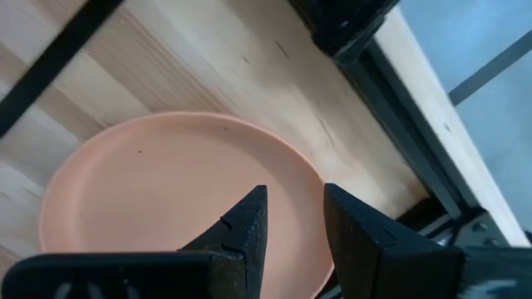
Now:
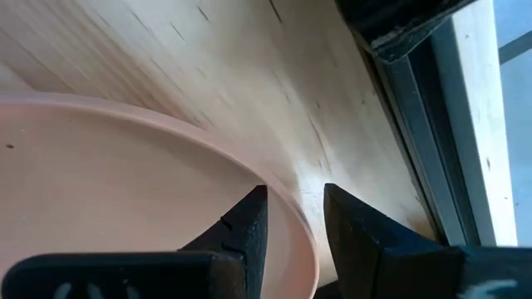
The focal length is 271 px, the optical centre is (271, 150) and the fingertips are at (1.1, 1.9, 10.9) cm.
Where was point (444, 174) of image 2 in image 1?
[412, 140]
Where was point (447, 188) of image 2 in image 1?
[419, 150]
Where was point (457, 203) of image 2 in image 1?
[432, 164]
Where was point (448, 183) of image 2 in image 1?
[418, 147]
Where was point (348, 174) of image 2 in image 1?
[348, 149]
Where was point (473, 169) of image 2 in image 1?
[430, 135]
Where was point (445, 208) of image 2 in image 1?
[426, 170]
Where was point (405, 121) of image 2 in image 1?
[373, 104]
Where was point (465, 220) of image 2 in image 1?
[446, 181]
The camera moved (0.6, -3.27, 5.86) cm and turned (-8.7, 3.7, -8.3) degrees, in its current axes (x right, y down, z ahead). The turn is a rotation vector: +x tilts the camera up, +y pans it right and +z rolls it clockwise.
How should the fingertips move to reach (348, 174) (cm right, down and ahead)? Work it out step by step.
Same point in image 1: (348, 149)
Lens distortion: small
Without the rotation = (348, 149) rotated by (8.7, -3.7, 8.3) degrees = (332, 118)
Disparity in y = 118 - 174 = -56 px
Pixels from centre = 118 - 150 = -32 px
Depth = (focal length * move down - pixels from centre * move ahead) / disparity = (271 * (-3.27) - (-32) * 5.86) / (-56) = (-886.17 - (-187.52)) / (-56) = -698.65 / (-56) = 12.5 cm
Right of the camera = (x - centre x) * depth / focal length = (348 - 271) * 12.5 / 271 = 3.6 cm
Down from the camera = (y - centre y) * depth / focal length = (174 - 150) * 12.5 / 271 = 1.1 cm
From the fingertips = (right, down, depth) - fingertips = (3.6, 1.1, 12.5) - (1.1, 1.9, 10.9) = (2.5, -0.8, 1.6) cm
Would the fingertips close on that exact spot? no
